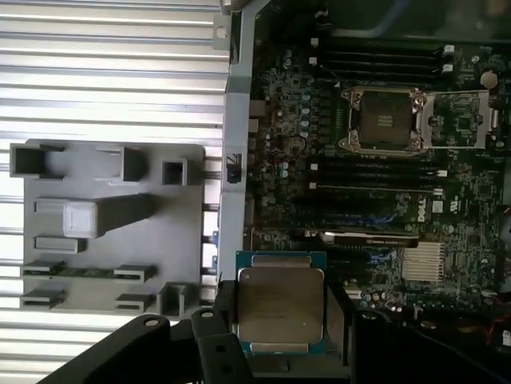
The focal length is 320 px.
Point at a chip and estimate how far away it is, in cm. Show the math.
Location: (386, 111)
Opposite edges: (360, 118), (412, 121)
Size in pixels = √((412 - 360)² + (121 - 118)²) = 52 px
Real size ≈ 5.9 cm
Distance from the camera = focal length × real size / size in pixels = 320 × 5.9 / 52 = 36.3 cm
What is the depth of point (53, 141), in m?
0.382
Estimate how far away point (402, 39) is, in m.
0.350
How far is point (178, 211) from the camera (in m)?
0.381
